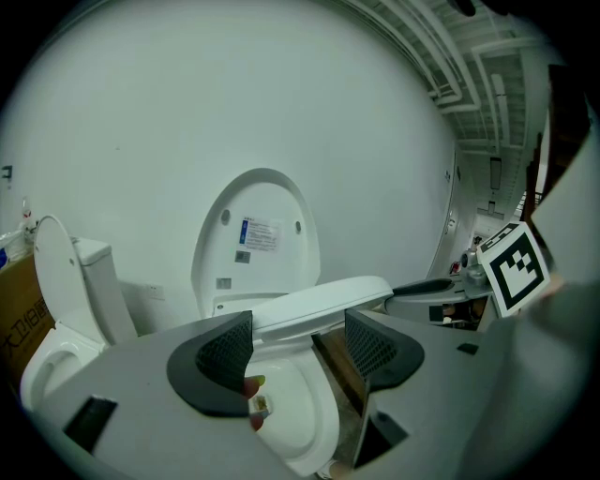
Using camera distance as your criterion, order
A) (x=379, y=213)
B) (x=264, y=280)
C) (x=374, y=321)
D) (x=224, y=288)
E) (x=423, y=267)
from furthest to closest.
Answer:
(x=423, y=267) → (x=379, y=213) → (x=264, y=280) → (x=224, y=288) → (x=374, y=321)

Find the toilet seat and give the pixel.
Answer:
(320, 302)

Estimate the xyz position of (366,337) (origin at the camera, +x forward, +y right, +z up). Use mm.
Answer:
(63, 37, -53)

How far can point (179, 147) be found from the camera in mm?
371

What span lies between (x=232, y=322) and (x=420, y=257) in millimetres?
1753

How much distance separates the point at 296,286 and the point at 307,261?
0.115 meters

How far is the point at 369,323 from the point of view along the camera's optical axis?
6.4 centimetres

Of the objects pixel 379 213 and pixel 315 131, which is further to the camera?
pixel 379 213

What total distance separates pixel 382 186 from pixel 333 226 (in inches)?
16.75

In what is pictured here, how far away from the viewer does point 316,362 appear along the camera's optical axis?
1.379ft

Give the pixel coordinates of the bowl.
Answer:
[306,427]

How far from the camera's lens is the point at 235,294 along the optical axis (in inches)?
17.86

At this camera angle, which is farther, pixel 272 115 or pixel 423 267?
pixel 423 267

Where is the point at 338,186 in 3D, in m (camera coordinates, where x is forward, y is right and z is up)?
(0.646, 0.199, 0.265)

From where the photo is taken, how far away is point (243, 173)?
406mm

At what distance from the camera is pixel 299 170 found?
559 mm

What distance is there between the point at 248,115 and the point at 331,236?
2.138 ft

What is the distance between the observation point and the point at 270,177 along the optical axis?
47.6 cm

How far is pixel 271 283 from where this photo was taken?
51.2cm
